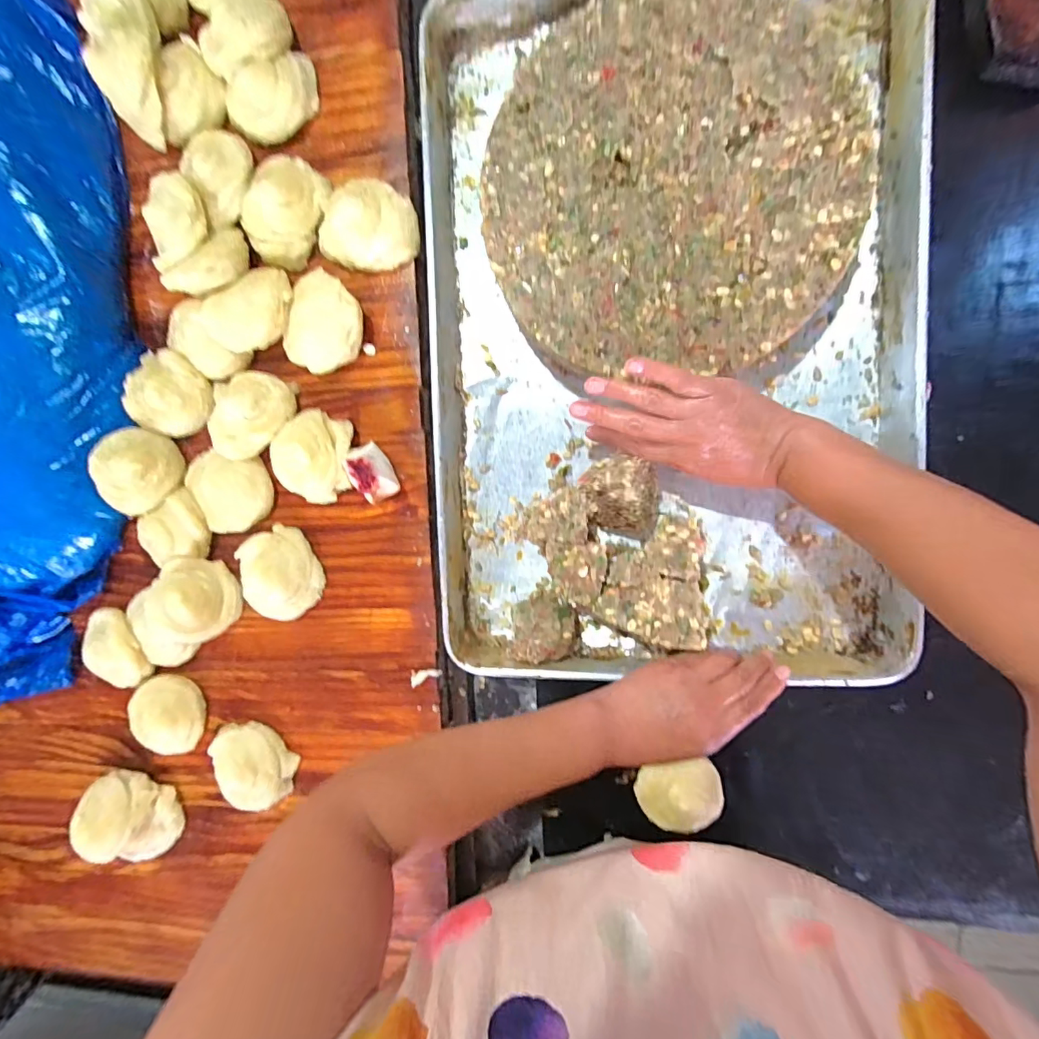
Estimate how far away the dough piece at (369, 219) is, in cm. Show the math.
Endpoints: (318, 231), (419, 230)
Physical size ≈ 9.1 cm
Size in pixels = sqrt((419 - 318)^2 + (231 - 230)^2) = 101 px
Focal length ≈ 500 px
Depth = focal length * physical size / size in pixels = 500 * 9.1 / 101 = 45.0 cm
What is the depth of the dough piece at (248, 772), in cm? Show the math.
Endpoints: (210, 761), (300, 761)
Physical size ≈ 9.1 cm
Size in pixels = 300 - 210 = 90 px
Depth = focal length * physical size / size in pixels = 500 * 9.1 / 90 = 50.6 cm
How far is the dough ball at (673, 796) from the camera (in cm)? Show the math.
Endpoints: (633, 793), (724, 793)
Physical size ≈ 8.8 cm
Size in pixels = 724 - 633 = 91 px
Depth = focal length * physical size / size in pixels = 500 * 8.8 / 91 = 48.4 cm
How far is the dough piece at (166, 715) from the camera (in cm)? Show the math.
Endpoints: (166, 673), (166, 756)
Physical size ≈ 8.5 cm
Size in pixels = 756 - 673 = 83 px
Depth = focal length * physical size / size in pixels = 500 * 8.5 / 83 = 51.2 cm
